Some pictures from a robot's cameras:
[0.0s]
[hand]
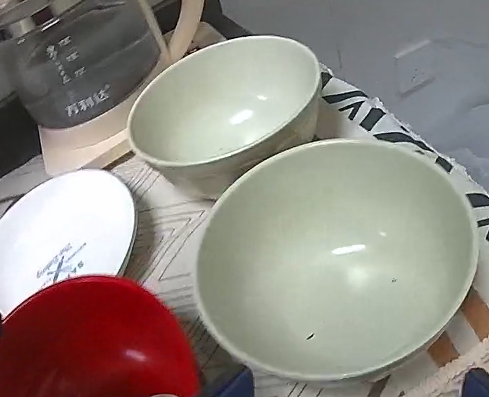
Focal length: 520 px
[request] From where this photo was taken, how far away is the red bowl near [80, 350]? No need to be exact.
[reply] 32 centimeters
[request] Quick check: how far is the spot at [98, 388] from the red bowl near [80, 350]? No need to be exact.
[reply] 3 centimeters
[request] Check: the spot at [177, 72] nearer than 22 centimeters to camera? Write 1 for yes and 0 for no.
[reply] 0
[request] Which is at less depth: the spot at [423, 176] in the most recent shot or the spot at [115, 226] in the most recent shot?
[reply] The spot at [423, 176] in the most recent shot
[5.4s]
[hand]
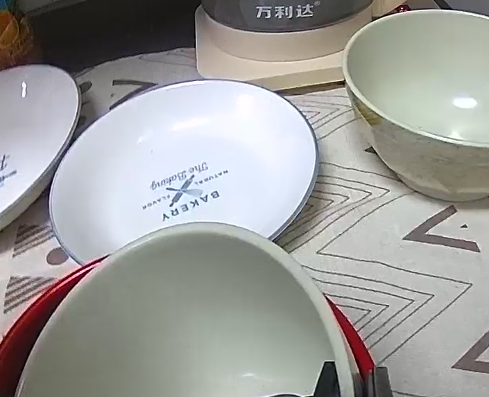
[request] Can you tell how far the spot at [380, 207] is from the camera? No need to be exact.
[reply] 32 centimeters
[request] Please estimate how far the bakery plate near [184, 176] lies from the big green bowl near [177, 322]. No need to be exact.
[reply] 17 centimeters
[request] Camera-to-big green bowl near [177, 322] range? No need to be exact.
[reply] 20 centimeters
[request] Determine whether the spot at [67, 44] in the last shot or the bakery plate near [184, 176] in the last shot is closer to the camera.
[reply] The bakery plate near [184, 176] in the last shot
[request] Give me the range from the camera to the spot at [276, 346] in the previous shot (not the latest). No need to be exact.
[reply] 30 centimeters
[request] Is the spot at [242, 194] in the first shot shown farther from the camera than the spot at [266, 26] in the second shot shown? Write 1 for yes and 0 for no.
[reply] 0
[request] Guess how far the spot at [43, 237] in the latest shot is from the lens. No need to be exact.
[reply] 35 centimeters
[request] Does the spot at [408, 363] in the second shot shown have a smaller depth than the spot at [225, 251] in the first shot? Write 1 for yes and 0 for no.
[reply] 1
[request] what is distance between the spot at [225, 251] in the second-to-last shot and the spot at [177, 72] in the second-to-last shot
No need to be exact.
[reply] 20 centimeters
